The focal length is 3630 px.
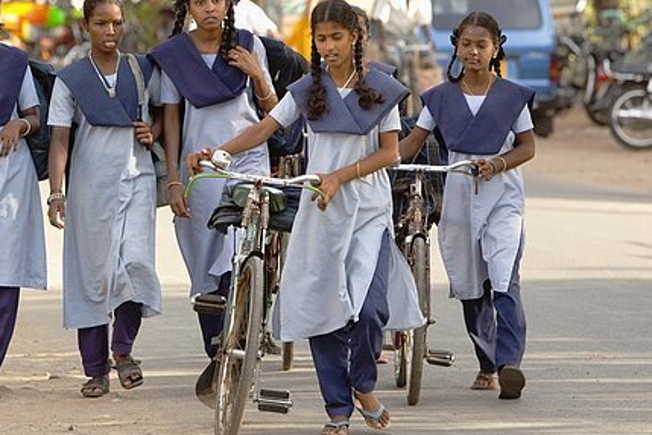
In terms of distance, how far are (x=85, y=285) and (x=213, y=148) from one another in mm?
1156

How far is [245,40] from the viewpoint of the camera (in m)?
14.9

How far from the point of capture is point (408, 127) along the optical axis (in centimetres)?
1530

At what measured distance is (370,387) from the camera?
1312cm

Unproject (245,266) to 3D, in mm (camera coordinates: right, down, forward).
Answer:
(-284, 174, 12793)

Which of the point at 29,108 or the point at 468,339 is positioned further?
the point at 468,339

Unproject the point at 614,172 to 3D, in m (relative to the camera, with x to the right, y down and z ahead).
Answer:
(2.98, -0.46, 37.52)

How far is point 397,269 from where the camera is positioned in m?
13.3

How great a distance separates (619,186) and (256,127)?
21.6 m

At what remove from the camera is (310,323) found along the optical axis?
1292cm

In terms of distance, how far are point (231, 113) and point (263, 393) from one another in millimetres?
2237

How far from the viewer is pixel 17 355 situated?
56.7ft

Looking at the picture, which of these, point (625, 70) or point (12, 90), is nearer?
point (12, 90)

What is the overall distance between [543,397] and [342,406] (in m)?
1.81

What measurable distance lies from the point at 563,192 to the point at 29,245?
18.5 m

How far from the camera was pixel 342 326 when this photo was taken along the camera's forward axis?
12.8 metres

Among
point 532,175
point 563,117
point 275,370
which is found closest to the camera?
point 275,370

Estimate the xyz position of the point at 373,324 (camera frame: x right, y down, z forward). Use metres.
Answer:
(0.17, 0.38, 13.05)

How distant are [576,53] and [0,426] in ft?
118

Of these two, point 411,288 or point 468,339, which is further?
point 468,339

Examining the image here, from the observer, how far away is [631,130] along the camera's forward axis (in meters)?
40.8

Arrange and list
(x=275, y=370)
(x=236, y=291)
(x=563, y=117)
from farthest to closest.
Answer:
1. (x=563, y=117)
2. (x=275, y=370)
3. (x=236, y=291)

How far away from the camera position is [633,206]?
3050 cm
